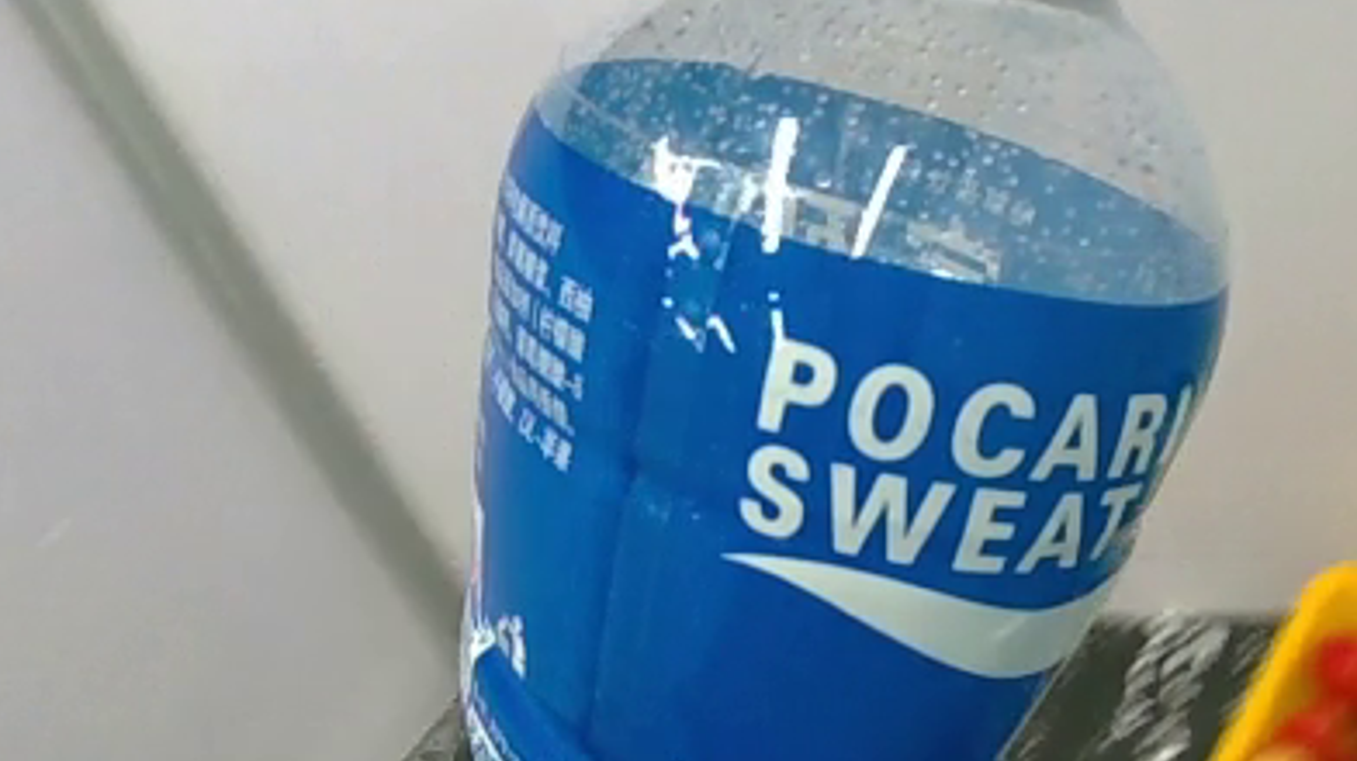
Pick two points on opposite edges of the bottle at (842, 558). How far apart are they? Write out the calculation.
Actual size ~ 5.0 cm
Edge pixels: (474, 533), (1113, 578)
Size in pixels = sqrt((1113 - 474)**2 + (578 - 533)**2) = 641 px
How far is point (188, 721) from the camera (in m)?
0.86
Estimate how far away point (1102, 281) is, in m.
0.09
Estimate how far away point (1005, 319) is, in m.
0.08
